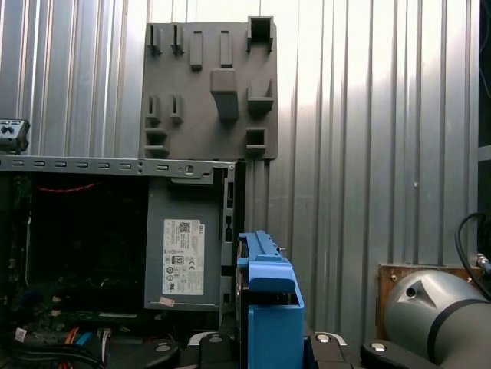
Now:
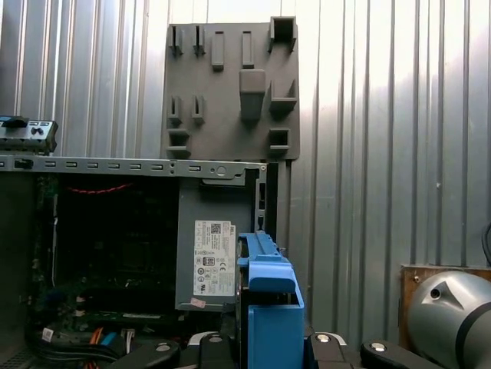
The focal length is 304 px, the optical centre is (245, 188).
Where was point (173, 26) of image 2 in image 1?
[151, 25]
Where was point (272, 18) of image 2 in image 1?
[249, 18]
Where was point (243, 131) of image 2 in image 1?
[221, 130]
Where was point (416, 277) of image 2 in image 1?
[393, 276]
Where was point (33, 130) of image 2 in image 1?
[3, 129]
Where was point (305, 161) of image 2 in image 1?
[284, 160]
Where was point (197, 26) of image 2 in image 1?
[175, 25]
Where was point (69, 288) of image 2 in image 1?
[45, 288]
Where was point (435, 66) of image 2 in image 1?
[413, 66]
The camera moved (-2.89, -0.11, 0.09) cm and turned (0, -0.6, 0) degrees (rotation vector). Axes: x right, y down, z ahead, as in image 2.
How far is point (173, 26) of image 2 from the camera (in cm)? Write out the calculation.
In image 1: (151, 25)
Lens distortion: small
Without the rotation = (151, 25) rotated by (0, 0.6, 0) degrees = (154, 26)
Parallax in x = 154 − 173 = -19 px
Pixels from centre = 154 − 245 = -91 px
Depth = (focal length × move right − pixels from centre × move ahead) ÷ parallax = (304 × (-2.89) − (-91) × 0.09) ÷ (-19) = (-878.56 − (-8.19)) ÷ (-19) = -870.37 ÷ (-19) = 45.8 cm
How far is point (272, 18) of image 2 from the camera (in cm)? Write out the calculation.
In image 1: (249, 18)
Lens distortion: small
Without the rotation = (249, 18) rotated by (0, 0.6, 0) degrees = (252, 18)
Parallax in x = 252 − 272 = -20 px
Pixels from centre = 252 − 245 = 7 px
Depth = (focal length × move right − pixels from centre × move ahead) ÷ parallax = (304 × (-2.89) − 7 × 0.09) ÷ (-20) = (-878.56 − 0.63) ÷ (-20) = -879.19 ÷ (-20) = 44.0 cm
